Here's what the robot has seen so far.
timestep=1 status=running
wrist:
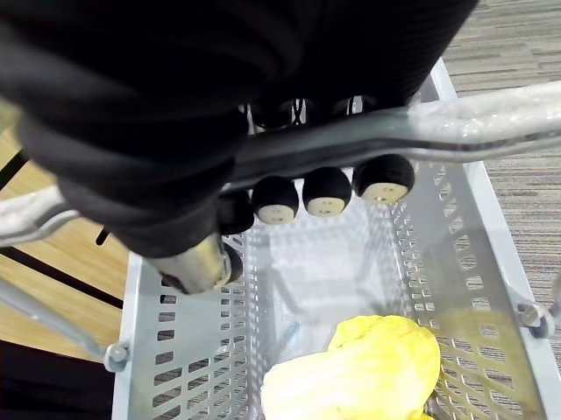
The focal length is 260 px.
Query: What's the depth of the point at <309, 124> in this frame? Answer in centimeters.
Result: It's about 8.3 centimeters away.
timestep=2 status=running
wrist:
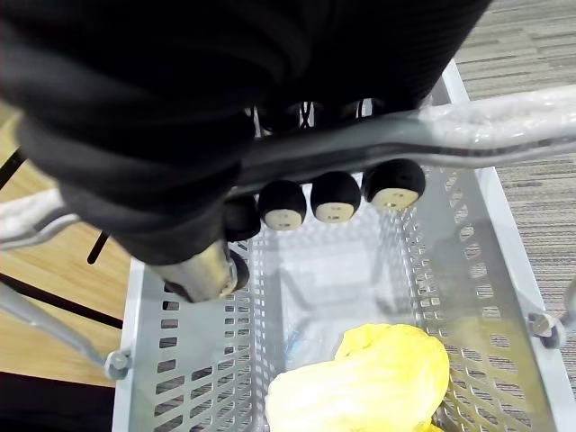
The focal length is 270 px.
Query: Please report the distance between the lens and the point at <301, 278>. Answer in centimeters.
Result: Roughly 36.0 centimeters.
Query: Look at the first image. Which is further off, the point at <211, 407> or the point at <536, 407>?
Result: The point at <211, 407>.
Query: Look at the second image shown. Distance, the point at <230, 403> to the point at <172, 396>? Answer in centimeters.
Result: roughly 9.3 centimeters
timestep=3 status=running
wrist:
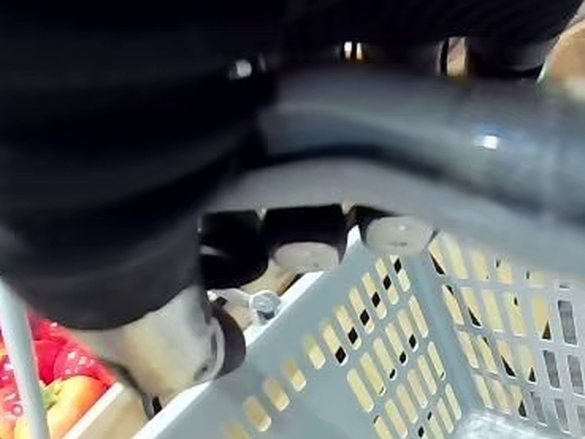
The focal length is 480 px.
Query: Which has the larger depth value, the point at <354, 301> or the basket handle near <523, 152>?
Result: The point at <354, 301> sits farther back.
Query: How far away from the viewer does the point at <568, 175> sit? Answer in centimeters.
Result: About 6.8 centimeters from the camera.
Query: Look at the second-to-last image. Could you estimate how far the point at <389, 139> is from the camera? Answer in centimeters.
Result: Somewhere near 7.6 centimeters.
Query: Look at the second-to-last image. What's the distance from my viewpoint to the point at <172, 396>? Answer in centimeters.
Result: Approximately 20.2 centimeters.
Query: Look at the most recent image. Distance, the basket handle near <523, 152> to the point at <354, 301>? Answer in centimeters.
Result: 20.2 centimeters
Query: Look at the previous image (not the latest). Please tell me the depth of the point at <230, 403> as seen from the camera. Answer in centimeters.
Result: Around 27.3 centimeters.
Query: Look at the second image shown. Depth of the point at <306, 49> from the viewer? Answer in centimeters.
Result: Close to 5.5 centimeters.
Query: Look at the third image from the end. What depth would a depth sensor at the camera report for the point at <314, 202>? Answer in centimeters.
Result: Maybe 9.1 centimeters.
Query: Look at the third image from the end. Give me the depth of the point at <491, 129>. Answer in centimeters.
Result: That's 7.2 centimeters.
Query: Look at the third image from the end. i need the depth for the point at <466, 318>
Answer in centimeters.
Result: About 17.5 centimeters.
